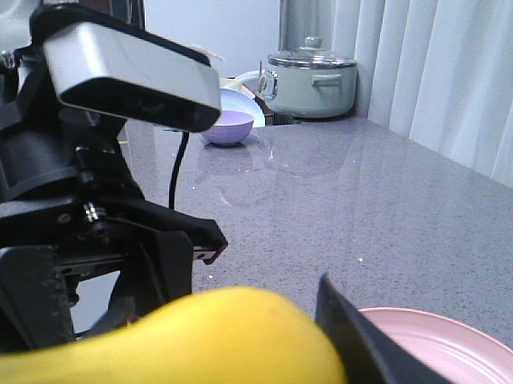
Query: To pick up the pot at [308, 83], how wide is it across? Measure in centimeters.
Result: 25.9 centimeters or so.
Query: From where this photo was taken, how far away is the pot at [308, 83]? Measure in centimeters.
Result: 116.7 centimeters or so.
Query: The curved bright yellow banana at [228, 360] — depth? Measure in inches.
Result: It's roughly 2.9 inches from the lens.
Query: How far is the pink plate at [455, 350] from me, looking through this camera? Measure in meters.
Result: Looks like 0.414 meters.
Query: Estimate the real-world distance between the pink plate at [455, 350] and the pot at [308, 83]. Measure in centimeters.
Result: That's roughly 87.9 centimeters.
